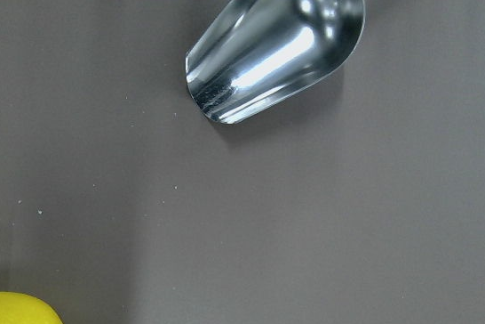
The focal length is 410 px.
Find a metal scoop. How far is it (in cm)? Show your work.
Position in the image: (266, 48)
Edges: (186, 61), (344, 61)
Size in the image = 344 - 186 = 158 px
True size: about 12.6 cm
Distance from the camera = focal length * true size / size in the image = 410 * 12.6 / 158 = 32.7 cm
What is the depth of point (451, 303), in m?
0.359
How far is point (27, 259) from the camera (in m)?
0.356
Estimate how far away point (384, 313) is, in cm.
35.9
